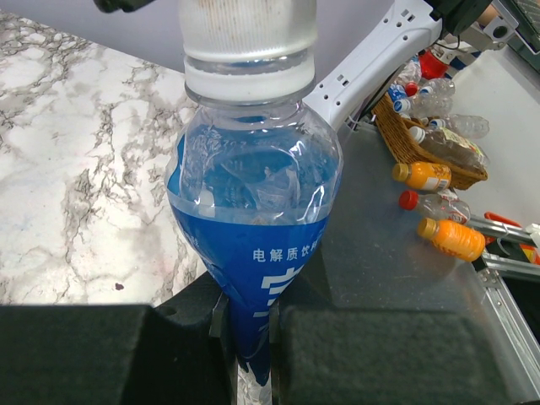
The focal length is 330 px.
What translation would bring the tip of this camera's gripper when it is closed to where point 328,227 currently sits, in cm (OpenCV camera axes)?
(10.3, 1.7, 42.1)

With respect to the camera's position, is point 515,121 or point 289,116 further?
point 515,121

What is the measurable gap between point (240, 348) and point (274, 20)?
0.265ft

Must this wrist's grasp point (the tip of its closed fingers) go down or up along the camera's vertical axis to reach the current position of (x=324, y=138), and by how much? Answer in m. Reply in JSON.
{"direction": "up", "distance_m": 0.036}

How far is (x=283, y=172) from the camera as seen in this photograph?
7.8cm

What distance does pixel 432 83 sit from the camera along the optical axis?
0.949 m

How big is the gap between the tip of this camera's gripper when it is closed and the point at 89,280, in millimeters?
288

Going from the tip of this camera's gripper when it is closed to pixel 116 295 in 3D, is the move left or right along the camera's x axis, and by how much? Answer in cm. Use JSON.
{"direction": "left", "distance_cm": 16.3}

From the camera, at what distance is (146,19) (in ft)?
1.998

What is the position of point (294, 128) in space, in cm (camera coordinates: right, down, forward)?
(0.5, -1.9, 8.0)

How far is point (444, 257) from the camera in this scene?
2.200 ft

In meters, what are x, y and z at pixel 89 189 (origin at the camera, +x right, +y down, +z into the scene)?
(-0.234, -0.022, 0.418)

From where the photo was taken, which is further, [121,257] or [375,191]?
[375,191]

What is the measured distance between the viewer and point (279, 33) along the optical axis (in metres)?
0.065

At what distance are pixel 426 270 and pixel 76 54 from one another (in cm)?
73.0

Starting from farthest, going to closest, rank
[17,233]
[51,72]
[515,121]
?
[515,121] > [51,72] > [17,233]

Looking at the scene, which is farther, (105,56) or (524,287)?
(524,287)

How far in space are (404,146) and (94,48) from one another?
0.669 meters

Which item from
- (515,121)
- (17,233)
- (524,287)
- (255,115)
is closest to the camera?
(255,115)

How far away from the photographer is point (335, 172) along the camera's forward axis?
0.085 m

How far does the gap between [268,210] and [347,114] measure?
399 mm

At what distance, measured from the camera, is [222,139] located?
78mm

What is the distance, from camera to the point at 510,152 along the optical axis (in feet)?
7.069

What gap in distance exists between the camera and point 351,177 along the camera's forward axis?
69.0 cm

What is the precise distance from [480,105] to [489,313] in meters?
2.296

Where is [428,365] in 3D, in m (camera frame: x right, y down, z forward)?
(0.014, 0.015, 0.031)
